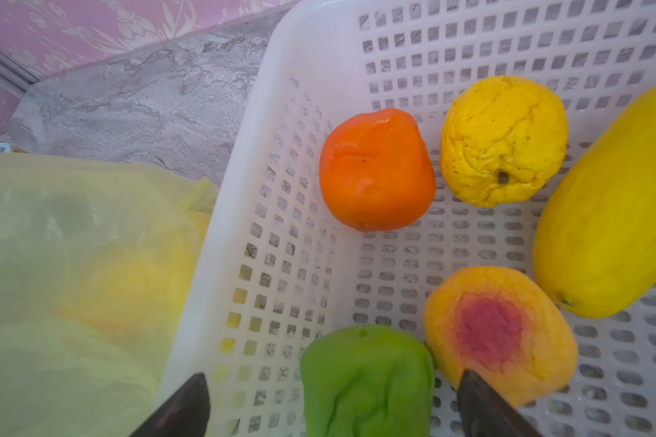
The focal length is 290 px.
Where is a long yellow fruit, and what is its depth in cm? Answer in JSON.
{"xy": [631, 195], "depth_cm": 12.9}
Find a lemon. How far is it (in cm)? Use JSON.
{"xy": [503, 141], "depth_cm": 15.0}
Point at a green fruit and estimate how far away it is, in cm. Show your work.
Location: (366, 404)
Edge pixels: (304, 406), (432, 406)
Size in the image = 432 - 304 = 128 px
Actual size ≈ 5.5 cm
Distance from the camera = focal length * actual size / size in the image = 290 * 5.5 / 128 = 12.5 cm
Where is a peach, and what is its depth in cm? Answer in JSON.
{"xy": [501, 333], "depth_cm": 12.1}
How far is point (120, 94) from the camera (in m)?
0.428
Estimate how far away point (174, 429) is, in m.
0.075
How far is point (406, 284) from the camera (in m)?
0.203
